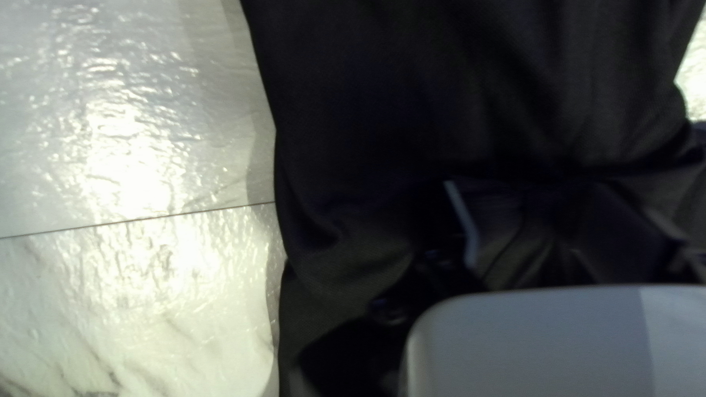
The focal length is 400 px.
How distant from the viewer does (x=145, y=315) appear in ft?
0.54

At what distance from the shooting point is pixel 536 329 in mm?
70

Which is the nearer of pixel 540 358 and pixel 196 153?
pixel 540 358

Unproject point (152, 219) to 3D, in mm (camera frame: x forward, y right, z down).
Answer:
(146, -74, 4)

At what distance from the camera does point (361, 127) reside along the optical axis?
135 mm

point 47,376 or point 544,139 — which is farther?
point 47,376

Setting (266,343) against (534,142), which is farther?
(266,343)

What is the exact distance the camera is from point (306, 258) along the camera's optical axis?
0.472 feet

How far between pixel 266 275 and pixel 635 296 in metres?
0.13

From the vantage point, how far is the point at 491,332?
70mm

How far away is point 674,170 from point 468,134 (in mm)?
82

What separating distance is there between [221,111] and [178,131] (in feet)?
0.05

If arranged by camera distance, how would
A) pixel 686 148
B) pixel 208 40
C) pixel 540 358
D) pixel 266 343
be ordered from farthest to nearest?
1. pixel 266 343
2. pixel 686 148
3. pixel 208 40
4. pixel 540 358

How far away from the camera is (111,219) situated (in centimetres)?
14.2

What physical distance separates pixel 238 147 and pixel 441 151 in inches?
2.83

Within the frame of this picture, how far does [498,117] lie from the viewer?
13.9 cm

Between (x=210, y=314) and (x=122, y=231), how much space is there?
0.167 ft

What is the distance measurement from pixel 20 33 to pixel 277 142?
0.08 meters

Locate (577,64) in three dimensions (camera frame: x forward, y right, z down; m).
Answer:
(0.130, 0.073, -0.047)

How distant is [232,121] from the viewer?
13.6 cm

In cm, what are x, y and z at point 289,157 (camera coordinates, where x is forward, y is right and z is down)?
(13.5, -2.2, -1.7)

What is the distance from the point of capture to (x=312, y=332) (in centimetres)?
17.4

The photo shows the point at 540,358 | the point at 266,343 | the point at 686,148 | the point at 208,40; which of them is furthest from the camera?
the point at 266,343
